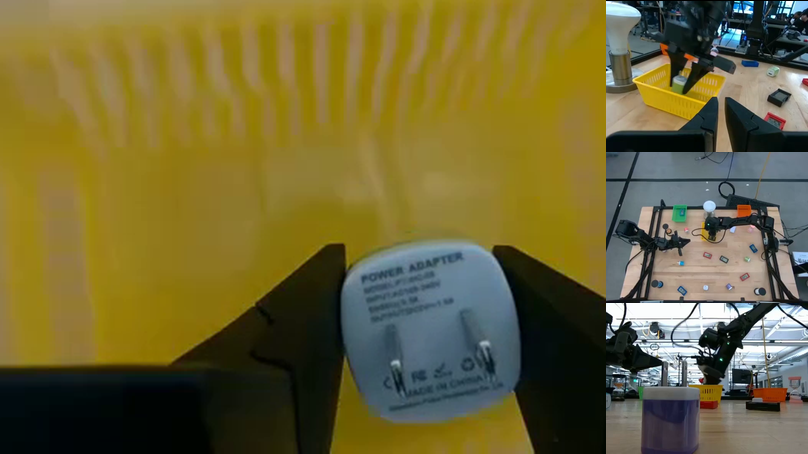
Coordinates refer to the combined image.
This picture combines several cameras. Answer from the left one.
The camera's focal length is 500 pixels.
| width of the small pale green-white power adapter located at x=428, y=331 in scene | 3cm |
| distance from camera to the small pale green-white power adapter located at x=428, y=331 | 8cm |
